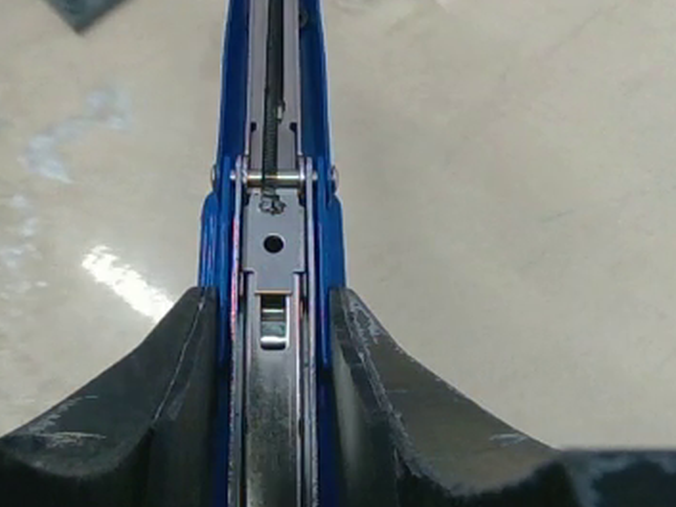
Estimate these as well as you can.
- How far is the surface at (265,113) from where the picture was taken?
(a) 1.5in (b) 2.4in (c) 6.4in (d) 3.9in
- c
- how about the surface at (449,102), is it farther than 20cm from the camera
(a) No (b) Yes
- b
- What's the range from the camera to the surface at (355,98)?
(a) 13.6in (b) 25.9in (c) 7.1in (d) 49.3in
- a
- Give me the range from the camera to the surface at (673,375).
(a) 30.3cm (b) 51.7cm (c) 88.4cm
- a
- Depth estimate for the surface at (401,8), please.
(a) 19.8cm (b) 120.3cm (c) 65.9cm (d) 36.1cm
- d
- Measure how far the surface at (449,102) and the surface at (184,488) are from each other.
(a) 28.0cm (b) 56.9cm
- a
